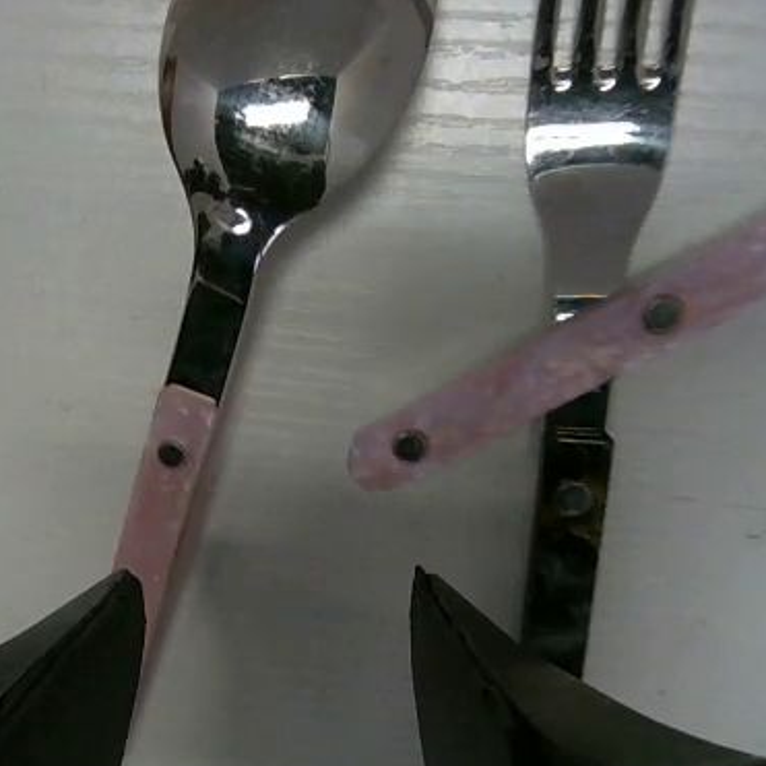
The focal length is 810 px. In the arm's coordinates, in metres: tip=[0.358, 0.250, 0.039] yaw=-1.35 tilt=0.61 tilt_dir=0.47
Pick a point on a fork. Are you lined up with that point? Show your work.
Fork: at (595, 120)
Where the gripper would land, going straight down: (298, 551)
Offset right in the image: about 0.051 m
Offset up in the image: about 0.083 m
Image right, in the arm's axes = (cos(yaw), sin(yaw)) = (cos(-1.35), sin(-1.35)) = (0.219, -0.976)
Image up, in the arm's axes = (-sin(yaw), cos(yaw)) = (0.976, 0.219)
Move = offset right * image right + offset up * image up = 0.051 * (0.219, -0.976) + 0.083 * (0.976, 0.219) = (0.092, -0.032) m
Goal = tip + move = (0.358, 0.250) + (0.092, -0.032) = (0.450, 0.218) m
Distance to move = sqrt(0.092^2 + (-0.032)^2) = 0.097 m
Lined up (within 0.02 m)? 0.097 >= 0.02, so no
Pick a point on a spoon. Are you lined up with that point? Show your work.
Spoon: at (283, 89)
Where the gripper would land, going straight down: (298, 551)
Offset right in the image: about -0.002 m
Offset up in the image: about 0.088 m
Image right, in the arm's axes = (cos(yaw), sin(yaw)) = (cos(-1.35), sin(-1.35)) = (0.219, -0.976)
Image up, in the arm's axes = (-sin(yaw), cos(yaw)) = (0.976, 0.219)
Move = offset right * image right + offset up * image up = -0.002 * (0.219, -0.976) + 0.088 * (0.976, 0.219) = (0.085, 0.021) m
Goal = tip + move = (0.358, 0.250) + (0.085, 0.021) = (0.443, 0.271) m
Distance to move = sqrt(0.085^2 + 0.021^2) = 0.088 m
Lined up (within 0.02 m)? 0.088 >= 0.02, so no
